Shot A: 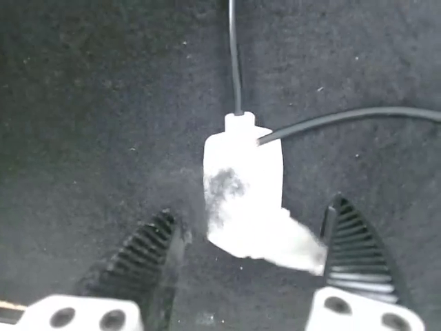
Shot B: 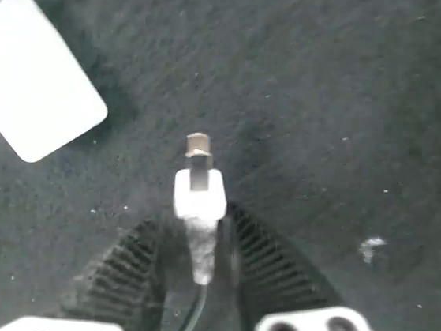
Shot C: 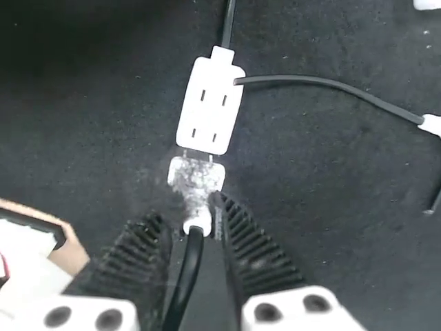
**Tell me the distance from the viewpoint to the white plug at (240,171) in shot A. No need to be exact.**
14cm

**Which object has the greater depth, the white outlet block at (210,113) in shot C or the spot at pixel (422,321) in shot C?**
the spot at pixel (422,321) in shot C

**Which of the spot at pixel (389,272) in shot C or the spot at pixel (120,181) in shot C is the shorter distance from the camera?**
the spot at pixel (120,181) in shot C

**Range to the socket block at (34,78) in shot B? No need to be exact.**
12cm

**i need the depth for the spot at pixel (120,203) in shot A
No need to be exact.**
15cm

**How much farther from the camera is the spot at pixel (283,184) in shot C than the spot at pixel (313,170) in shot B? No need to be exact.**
6cm

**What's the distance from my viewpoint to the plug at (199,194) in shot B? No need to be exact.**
12cm

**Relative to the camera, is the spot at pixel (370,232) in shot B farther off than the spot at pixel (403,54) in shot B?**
yes

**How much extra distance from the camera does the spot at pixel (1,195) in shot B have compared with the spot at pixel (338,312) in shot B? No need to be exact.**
7cm

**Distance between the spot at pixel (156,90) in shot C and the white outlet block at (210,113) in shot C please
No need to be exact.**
4cm

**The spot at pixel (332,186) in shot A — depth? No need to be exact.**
15cm

